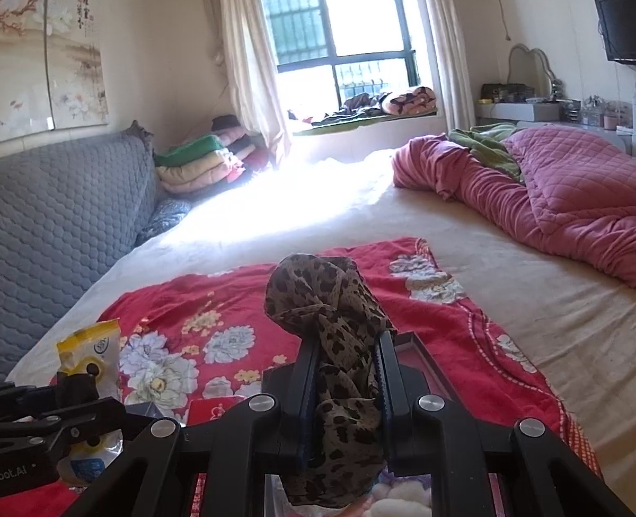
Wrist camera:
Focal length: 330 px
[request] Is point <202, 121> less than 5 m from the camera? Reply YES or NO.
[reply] YES
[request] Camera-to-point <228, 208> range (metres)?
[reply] 1.54 m
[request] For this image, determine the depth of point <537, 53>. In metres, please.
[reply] 2.02 m
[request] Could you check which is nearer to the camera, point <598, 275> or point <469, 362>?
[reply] Point <469, 362>
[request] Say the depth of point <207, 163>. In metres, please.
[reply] 1.93 m
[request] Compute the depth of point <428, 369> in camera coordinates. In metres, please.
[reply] 0.40 m
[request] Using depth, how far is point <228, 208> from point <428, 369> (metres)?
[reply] 1.33 m
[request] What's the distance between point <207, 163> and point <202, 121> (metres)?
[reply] 1.07 m
